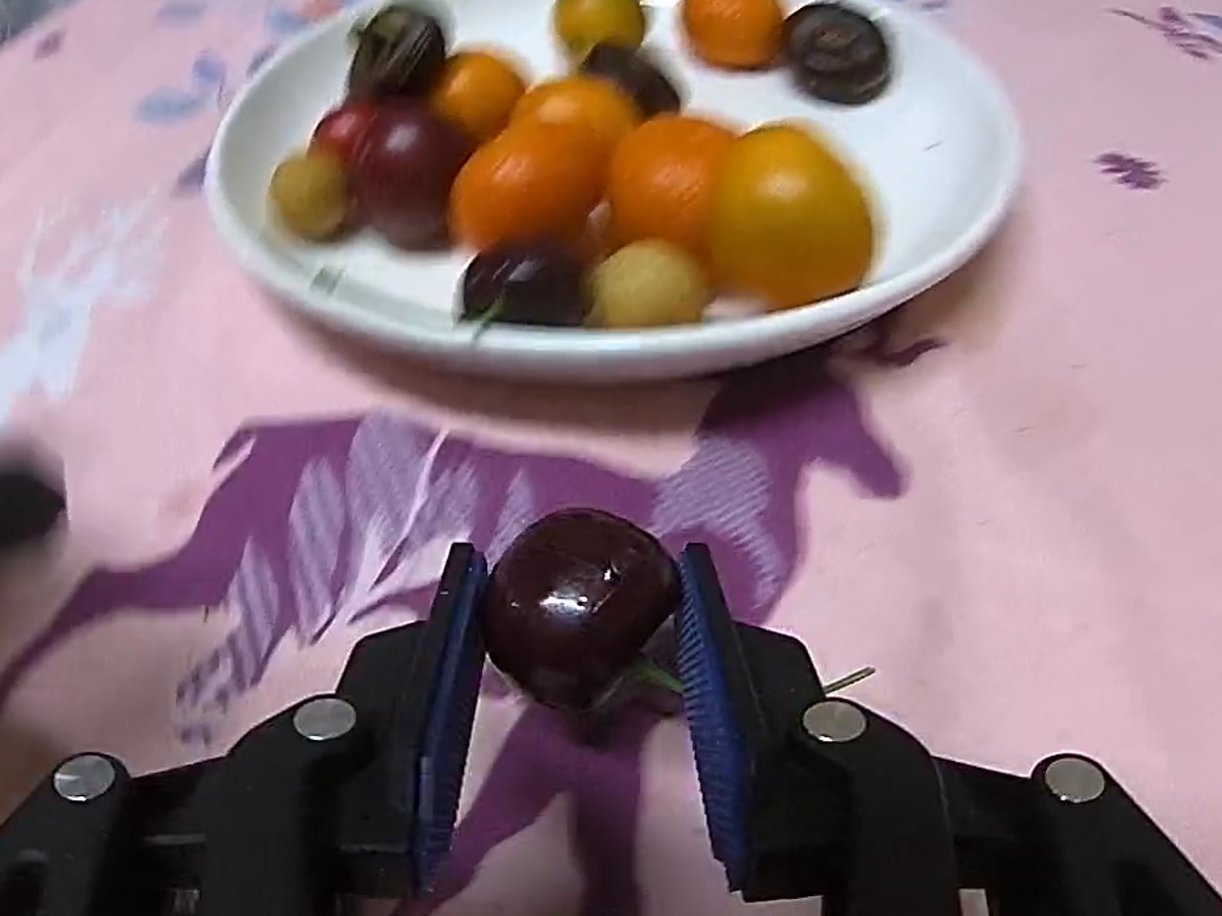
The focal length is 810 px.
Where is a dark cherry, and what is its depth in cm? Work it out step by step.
Pixel: (578, 607)
Endpoints: (517, 686), (630, 521)
Size in the image = √((630 - 517)² + (686 - 521)²) = 200 px
True size ≈ 2.9 cm
Distance = focal length · true size / size in the image = 810 · 2.9 / 200 = 11.7 cm
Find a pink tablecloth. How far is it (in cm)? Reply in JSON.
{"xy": [1170, 456], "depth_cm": 15.9}
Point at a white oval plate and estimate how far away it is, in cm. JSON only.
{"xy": [953, 128], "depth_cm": 24.2}
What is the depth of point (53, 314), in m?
0.239
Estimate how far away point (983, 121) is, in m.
0.227
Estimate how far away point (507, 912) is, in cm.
11.6
